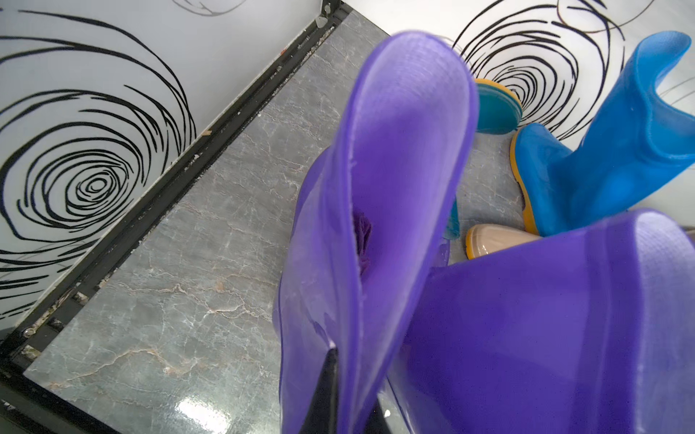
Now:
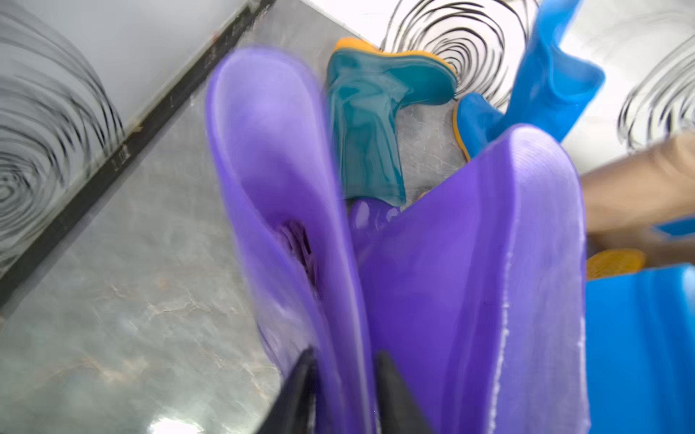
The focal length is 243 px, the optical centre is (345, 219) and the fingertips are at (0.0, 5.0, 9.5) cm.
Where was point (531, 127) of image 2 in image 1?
[655, 212]
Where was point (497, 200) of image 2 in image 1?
[614, 287]
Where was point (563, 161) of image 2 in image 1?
[685, 252]
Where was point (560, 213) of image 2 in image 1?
[680, 311]
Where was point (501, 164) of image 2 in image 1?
[620, 248]
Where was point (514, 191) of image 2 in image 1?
[641, 286]
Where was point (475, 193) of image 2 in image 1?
[580, 267]
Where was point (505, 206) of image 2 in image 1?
[629, 299]
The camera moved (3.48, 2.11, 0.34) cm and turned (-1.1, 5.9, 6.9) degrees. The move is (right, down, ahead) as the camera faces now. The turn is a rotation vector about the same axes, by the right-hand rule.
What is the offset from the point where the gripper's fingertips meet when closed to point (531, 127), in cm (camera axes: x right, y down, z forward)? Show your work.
Match in image 1: (655, 212)
Lens distortion: small
With the camera's turn undone = (655, 212) rotated by (1.1, -5.9, -6.9) degrees = (594, 177)
Disparity in x = 594 - 531 = 63 px
Pixels from centre = 594 - 345 = 249 px
Depth = (focal length * move right - pixels from centre * move ahead) / disparity = (243 * 3.48 - 249 * 0.34) / 63 = (845.64 - 84.66) / 63 = 760.98 / 63 = 12.1 cm
Right of the camera: about 9.3 cm
Down from the camera: about -4.3 cm
Offset = (right, down, depth) - fingertips = (9.3, -4.3, 12.1) - (0.0, 5.0, 9.5) = (9.3, -9.3, 2.6) cm
Would the fingertips close on that exact spot? no
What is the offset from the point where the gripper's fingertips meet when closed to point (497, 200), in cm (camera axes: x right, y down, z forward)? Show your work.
Match in image 1: (614, 287)
Lens distortion: small
With the camera's turn undone = (614, 287) rotated by (1.1, -5.9, -6.9) degrees = (568, 248)
Disparity in x = 568 - 497 = 71 px
Pixels from centre = 568 - 345 = 223 px
Depth = (focal length * move right - pixels from centre * move ahead) / disparity = (243 * 3.48 - 223 * 0.34) / 71 = (845.64 - 75.82) / 71 = 769.82 / 71 = 10.8 cm
Right of the camera = (x - centre x) * depth / focal length = (497 - 345) * 10.8 / 243 = 6.8 cm
Down from the camera = (y - centre y) * depth / focal length = (200 - 219) * 10.8 / 243 = -0.8 cm
Offset = (right, down, depth) - fingertips = (6.8, -0.8, 10.8) - (0.0, 5.0, 9.5) = (6.8, -5.8, 1.3) cm
Would the fingertips close on that exact spot? no
